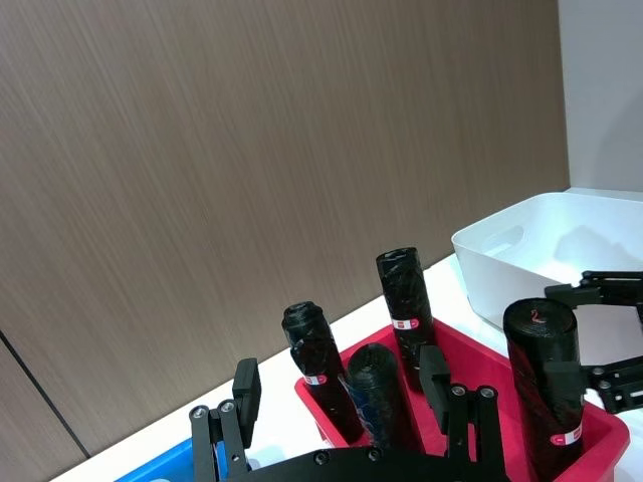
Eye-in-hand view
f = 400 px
1. Which object has the greater depth, the point at (409, 424) or the point at (102, 64)?
The point at (102, 64)
2. Which object has the greater depth, the point at (176, 74) or the point at (299, 102)?
The point at (299, 102)
3. Which object has the greater depth, the point at (35, 165) or the point at (492, 316)?
The point at (492, 316)
4. How far is the point at (382, 348) from where the picture was taken?
Approximately 28.2 cm
5. How far is the point at (409, 424) located from the point at (176, 74)?
Approximately 45.3 cm
